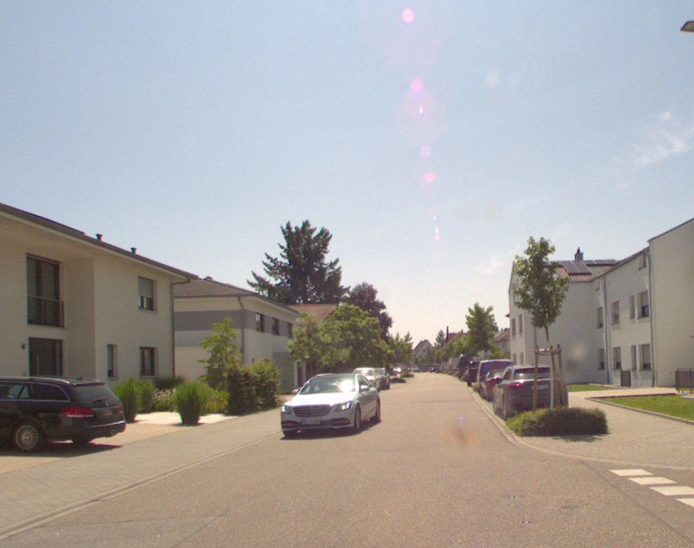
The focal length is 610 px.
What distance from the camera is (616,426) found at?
13.5m

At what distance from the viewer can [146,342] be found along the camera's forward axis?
88.7 feet

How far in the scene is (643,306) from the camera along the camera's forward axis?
105ft

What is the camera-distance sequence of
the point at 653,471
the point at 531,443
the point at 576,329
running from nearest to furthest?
the point at 653,471 < the point at 531,443 < the point at 576,329

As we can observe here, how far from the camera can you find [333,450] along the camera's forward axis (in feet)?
38.5

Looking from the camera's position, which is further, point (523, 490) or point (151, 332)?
point (151, 332)

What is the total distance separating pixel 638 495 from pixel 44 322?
21.4 m

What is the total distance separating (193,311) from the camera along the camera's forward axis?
4094cm

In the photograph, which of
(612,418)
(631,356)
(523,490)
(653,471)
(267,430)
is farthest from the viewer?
(631,356)

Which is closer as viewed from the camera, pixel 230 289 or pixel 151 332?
pixel 151 332

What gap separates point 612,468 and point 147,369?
23.2 m

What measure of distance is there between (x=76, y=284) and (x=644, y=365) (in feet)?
89.9

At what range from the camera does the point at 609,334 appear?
37.7m

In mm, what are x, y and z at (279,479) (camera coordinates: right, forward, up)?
(-903, 8781, -2920)

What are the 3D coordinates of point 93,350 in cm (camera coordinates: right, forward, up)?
(-863, 2321, -280)

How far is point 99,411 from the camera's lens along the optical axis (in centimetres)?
1371

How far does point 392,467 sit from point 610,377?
33023mm

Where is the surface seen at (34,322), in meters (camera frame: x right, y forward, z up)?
(-10.55, 23.48, -1.84)

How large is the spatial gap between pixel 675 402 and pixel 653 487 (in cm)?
1496

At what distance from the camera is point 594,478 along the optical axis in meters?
7.38

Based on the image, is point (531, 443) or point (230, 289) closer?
point (531, 443)

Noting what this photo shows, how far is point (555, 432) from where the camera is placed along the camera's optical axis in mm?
12588

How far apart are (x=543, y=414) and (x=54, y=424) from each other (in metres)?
10.2
